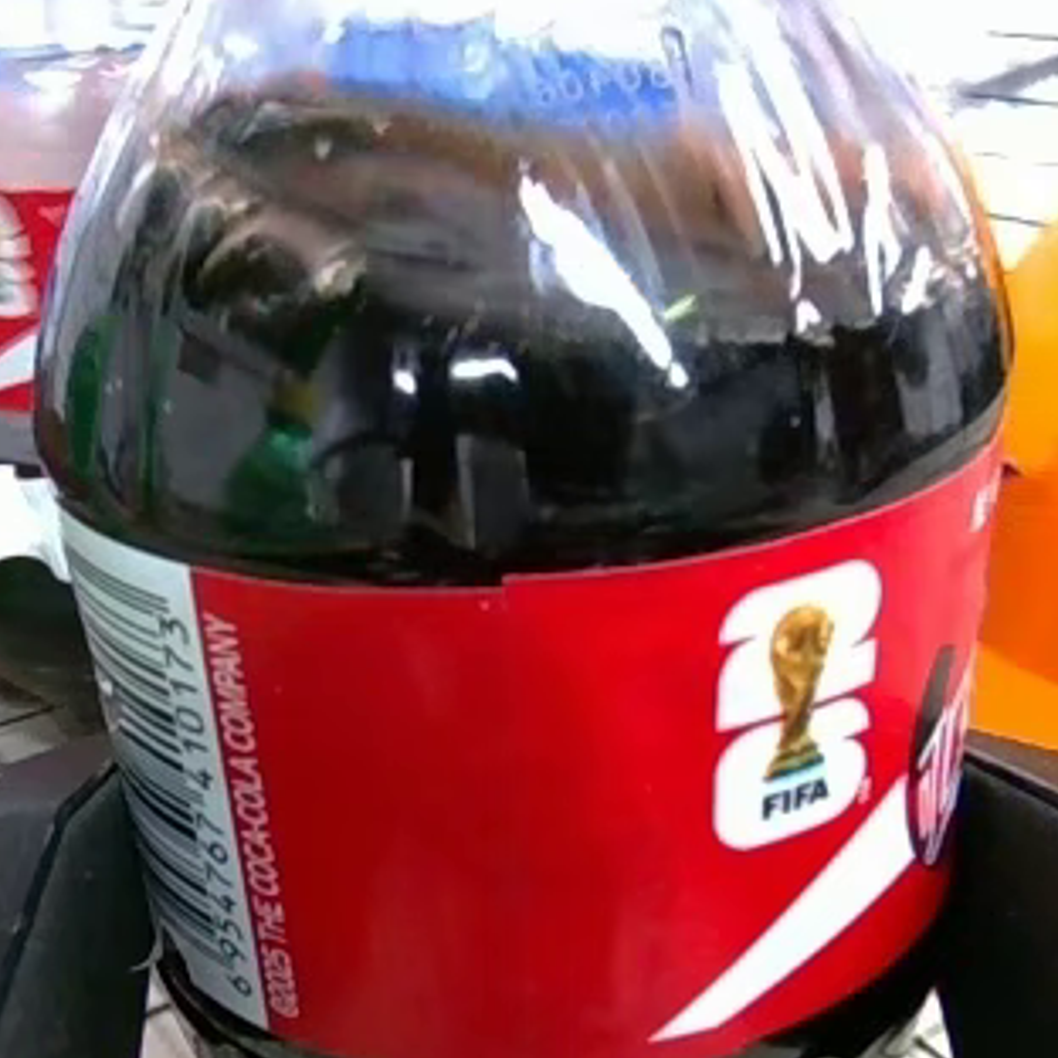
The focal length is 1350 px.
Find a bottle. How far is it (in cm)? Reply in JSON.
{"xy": [523, 696], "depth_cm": 6.4}
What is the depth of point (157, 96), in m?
0.075
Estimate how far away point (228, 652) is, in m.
0.068
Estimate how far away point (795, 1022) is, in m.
0.075
